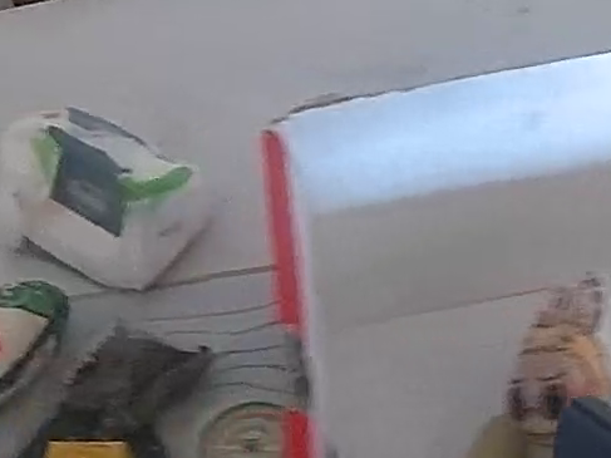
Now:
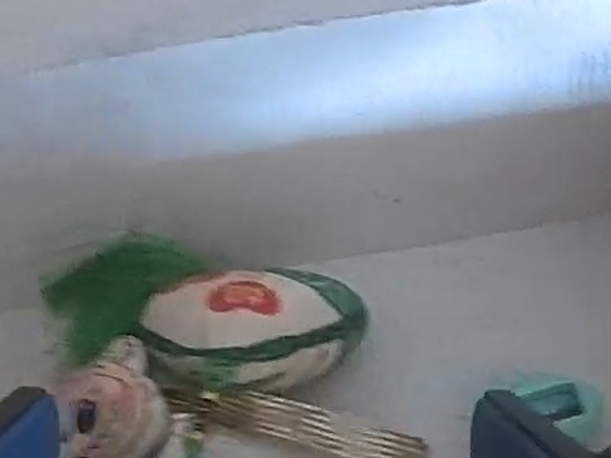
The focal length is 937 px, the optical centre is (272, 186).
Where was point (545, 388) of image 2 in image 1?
out of view
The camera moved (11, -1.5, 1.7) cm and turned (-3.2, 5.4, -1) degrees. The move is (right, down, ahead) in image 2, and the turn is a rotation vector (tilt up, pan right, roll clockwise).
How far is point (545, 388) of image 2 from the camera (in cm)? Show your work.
Match in image 1: out of view, so can't triangulate
Depth ≈ 29.0 cm
